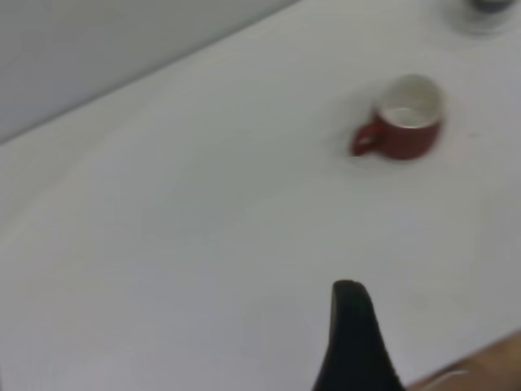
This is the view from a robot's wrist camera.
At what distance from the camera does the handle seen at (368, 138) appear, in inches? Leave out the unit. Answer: 26.1
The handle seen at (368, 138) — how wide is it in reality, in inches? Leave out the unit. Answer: 1.8
